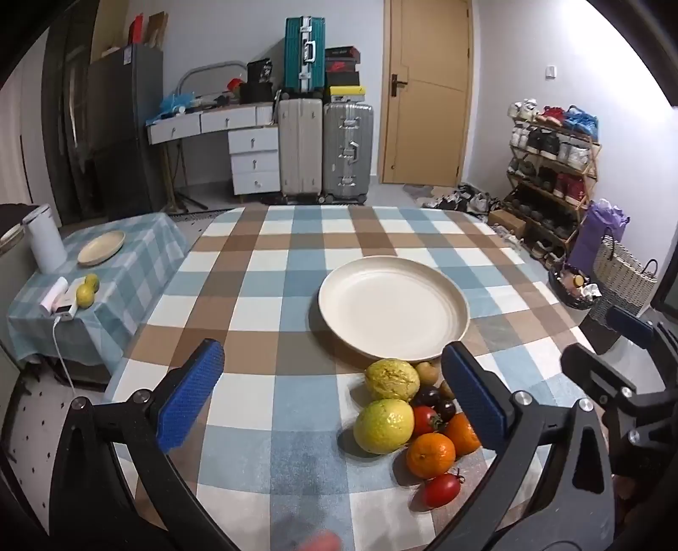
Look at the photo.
How far is the spot at pixel (137, 115) from me, looking through this camera?
Answer: Seen from the camera, the spot at pixel (137, 115) lies at a depth of 1.41 meters.
Kindly provide the distance between the spot at pixel (305, 171) and the spot at pixel (152, 96).
Answer: Going straight from the spot at pixel (305, 171) to the spot at pixel (152, 96) covers 1.68 meters.
i need the depth for the spot at pixel (432, 328)
Answer: The spot at pixel (432, 328) lies at roughly 0.36 meters from the camera.
How far does the camera sit from the spot at pixel (384, 315)?
Answer: The camera is separated from the spot at pixel (384, 315) by 0.38 meters.
From the camera, how far is the spot at pixel (305, 171)?
Answer: In this image, the depth of the spot at pixel (305, 171) is roughly 1.94 meters.
Is the spot at pixel (152, 96) less than 3 meters out from the lens? Yes or no?
Answer: Yes.
